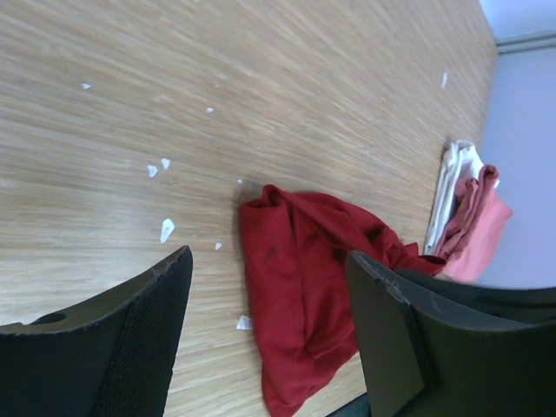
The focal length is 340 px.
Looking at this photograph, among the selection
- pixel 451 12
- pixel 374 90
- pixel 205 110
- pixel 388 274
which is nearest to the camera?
pixel 388 274

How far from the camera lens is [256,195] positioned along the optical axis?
28.9 centimetres

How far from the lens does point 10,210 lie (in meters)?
0.167

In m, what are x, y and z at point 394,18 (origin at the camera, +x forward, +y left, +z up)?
(0.414, -0.142, 0.235)

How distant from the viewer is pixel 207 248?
25.8 centimetres

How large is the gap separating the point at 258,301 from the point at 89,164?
166 millimetres

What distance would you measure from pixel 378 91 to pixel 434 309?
15.02 inches

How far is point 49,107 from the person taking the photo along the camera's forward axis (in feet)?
0.567

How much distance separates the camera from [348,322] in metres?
0.344

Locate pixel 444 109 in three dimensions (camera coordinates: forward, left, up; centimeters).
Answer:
(57.9, -28.3, 17.3)

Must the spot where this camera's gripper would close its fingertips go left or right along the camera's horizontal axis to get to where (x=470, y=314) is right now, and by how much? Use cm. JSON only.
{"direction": "right", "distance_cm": 4.5}

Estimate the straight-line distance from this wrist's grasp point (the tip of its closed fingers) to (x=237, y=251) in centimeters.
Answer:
13.7

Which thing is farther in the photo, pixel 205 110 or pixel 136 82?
pixel 205 110

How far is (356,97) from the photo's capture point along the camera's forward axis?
1.238ft

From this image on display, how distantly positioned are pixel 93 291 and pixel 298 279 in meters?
0.166

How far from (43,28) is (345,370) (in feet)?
1.530

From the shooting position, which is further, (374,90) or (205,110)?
(374,90)

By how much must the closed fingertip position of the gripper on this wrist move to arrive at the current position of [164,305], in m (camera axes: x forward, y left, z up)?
(-0.042, 0.033, -0.012)

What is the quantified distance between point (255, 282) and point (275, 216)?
2.32 inches

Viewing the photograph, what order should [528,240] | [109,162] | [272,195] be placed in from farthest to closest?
[528,240] > [272,195] > [109,162]

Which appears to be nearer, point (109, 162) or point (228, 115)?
point (109, 162)

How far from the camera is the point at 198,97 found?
234mm

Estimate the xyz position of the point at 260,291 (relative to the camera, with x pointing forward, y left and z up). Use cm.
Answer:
(28.2, 1.5, -6.7)

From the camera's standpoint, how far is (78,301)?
0.197 meters

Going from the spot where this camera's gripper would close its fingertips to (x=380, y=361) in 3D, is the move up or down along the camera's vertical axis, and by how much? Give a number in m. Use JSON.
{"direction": "down", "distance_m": 0.027}

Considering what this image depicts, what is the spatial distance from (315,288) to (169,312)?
0.723ft

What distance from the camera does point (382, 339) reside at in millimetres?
99
